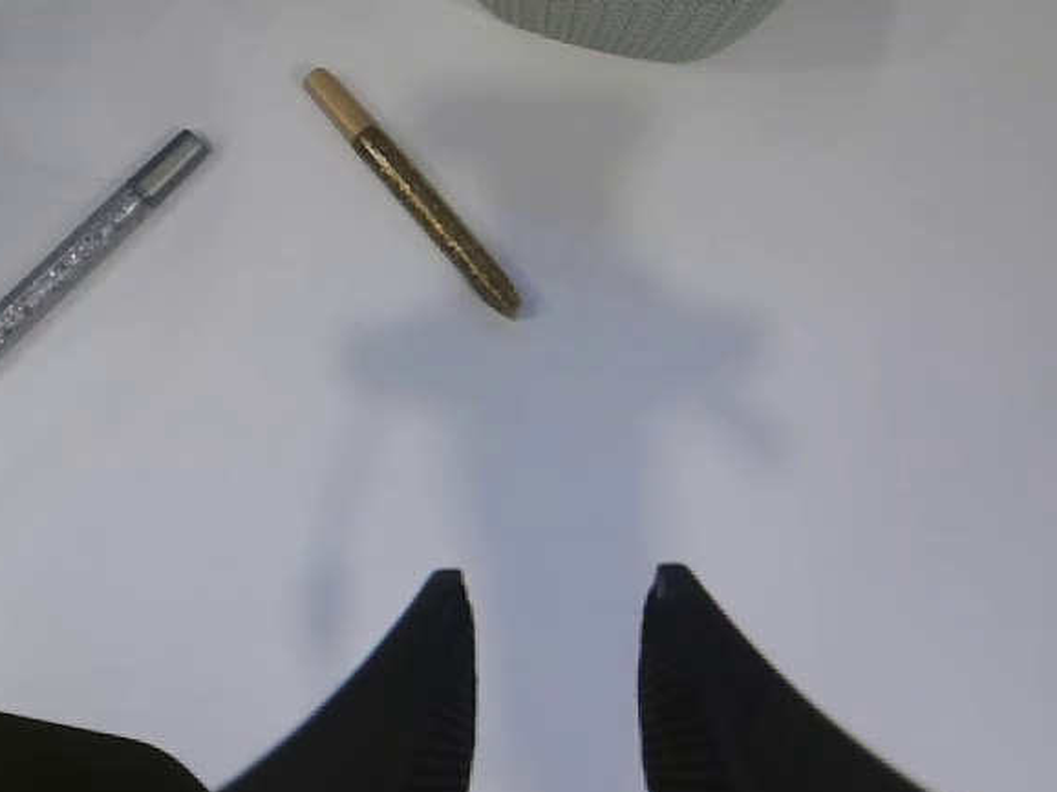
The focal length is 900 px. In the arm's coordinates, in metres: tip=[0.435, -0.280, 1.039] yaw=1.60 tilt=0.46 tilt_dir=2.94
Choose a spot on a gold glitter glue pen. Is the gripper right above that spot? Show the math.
Gold glitter glue pen: at (350, 117)
Spot straight below the gripper: (475, 481)
Offset right in the image ≈ -0.050 m
Offset up in the image ≈ 0.150 m
Image right, in the arm's axes = (cos(yaw), sin(yaw)) = (cos(1.60), sin(1.60)) = (-0.029, 1.000)
Image up, in the arm's axes = (-sin(yaw), cos(yaw)) = (-1.000, -0.029)
Move = offset right * image right + offset up * image up = -0.050 * (-0.029, 1.000) + 0.150 * (-1.000, -0.029) = (-0.149, -0.054) m
Target = tip + move = (0.435, -0.280) + (-0.149, -0.054) = (0.286, -0.334) m
Length of the move = sqrt((-0.149)^2 + (-0.054)^2) = 0.158 m
Lined up (within 0.02 m)? 0.158 >= 0.02, so no
